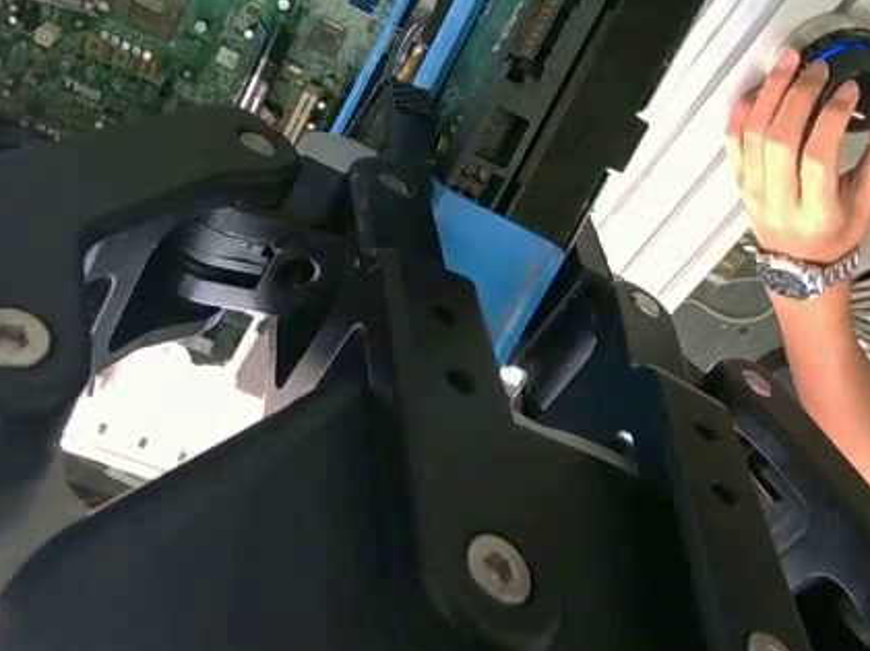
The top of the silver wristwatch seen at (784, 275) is 5.4 cm above the table.
